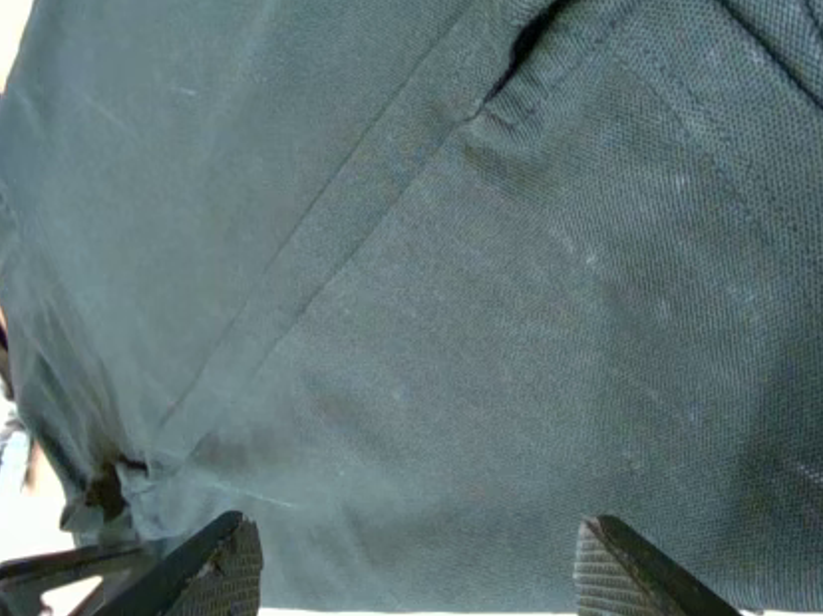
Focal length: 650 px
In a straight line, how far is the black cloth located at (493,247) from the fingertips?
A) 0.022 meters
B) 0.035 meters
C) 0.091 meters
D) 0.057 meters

C

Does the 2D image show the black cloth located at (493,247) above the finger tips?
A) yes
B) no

A

